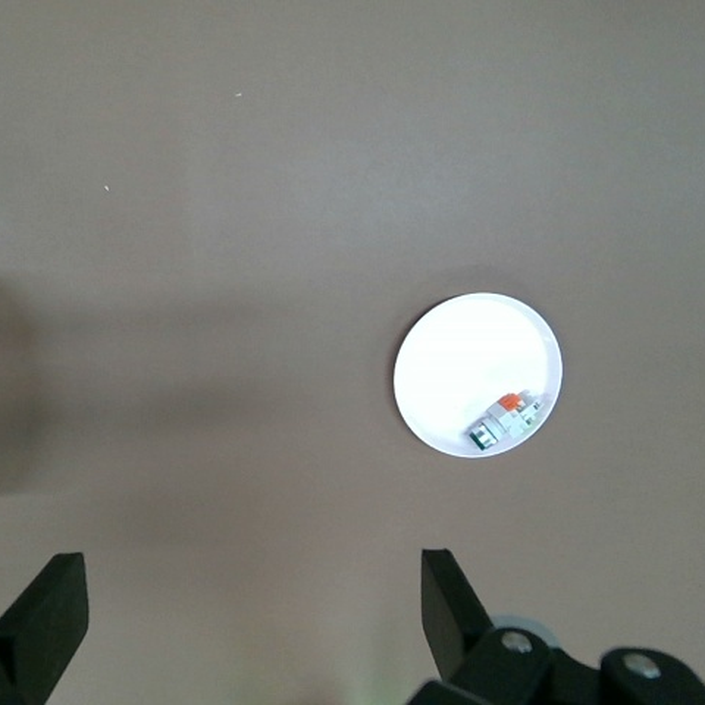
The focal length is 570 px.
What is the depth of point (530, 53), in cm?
57.4
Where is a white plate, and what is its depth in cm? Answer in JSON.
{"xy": [479, 348], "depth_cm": 62.8}
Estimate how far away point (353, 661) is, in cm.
70.8
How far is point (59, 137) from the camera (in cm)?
58.3
